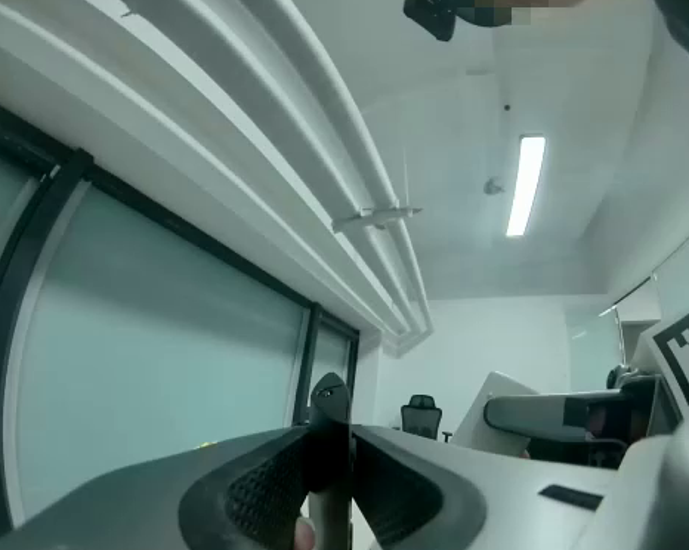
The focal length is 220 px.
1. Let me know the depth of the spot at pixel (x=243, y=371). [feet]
3.8 ft
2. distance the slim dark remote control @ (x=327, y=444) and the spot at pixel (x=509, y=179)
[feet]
9.1 ft
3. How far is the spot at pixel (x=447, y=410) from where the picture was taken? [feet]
8.1 ft
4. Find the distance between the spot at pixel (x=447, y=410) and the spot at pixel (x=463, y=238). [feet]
7.6 ft
